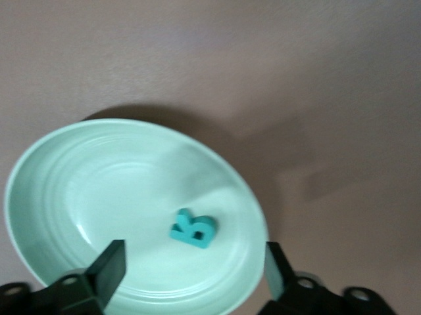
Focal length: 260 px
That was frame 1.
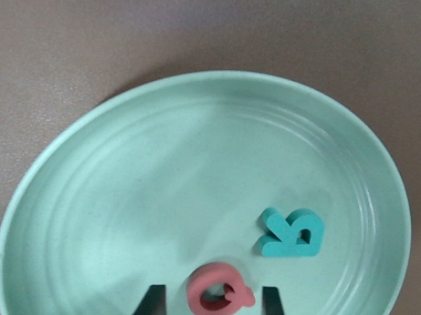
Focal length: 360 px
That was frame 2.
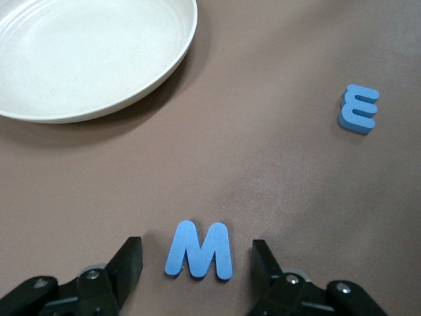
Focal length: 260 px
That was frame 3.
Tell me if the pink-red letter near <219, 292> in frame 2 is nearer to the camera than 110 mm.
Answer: No.
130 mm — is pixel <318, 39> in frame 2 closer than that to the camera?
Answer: No.
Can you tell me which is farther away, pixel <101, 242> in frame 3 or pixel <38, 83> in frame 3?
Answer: pixel <38, 83> in frame 3
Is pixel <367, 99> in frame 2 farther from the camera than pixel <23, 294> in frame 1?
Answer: Yes.
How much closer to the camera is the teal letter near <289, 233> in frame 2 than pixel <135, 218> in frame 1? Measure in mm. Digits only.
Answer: 28
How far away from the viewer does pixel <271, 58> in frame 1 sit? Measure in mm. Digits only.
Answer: 160
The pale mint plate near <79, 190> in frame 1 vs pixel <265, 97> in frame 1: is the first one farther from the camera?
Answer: Yes.
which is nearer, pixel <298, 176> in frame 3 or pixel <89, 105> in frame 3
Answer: pixel <298, 176> in frame 3
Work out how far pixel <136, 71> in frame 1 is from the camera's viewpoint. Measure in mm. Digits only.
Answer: 168
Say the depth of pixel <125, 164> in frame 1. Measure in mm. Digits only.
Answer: 191
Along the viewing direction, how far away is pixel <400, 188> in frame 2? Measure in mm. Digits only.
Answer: 164
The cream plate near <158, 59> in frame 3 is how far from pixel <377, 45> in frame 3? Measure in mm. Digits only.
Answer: 194
